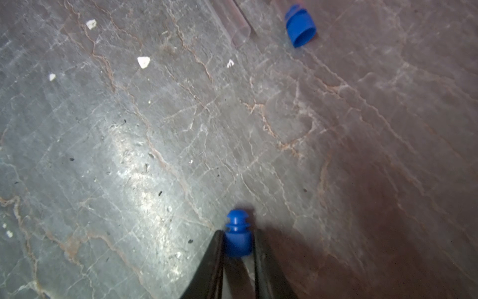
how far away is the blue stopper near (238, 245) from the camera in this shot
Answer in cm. 8.7
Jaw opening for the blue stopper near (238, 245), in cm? 1.4
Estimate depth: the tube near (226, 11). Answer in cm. 11.9
